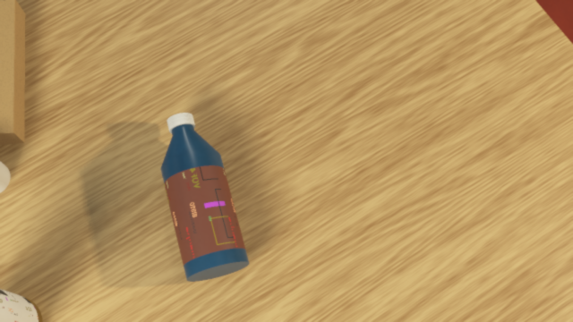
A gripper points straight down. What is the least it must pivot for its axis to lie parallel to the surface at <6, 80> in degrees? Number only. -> 90
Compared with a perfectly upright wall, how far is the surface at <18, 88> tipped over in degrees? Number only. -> 1
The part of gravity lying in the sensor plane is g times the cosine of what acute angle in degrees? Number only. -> 72
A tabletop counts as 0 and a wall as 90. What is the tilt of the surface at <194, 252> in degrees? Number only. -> 31
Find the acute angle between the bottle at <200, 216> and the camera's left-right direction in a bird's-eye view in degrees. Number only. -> 74
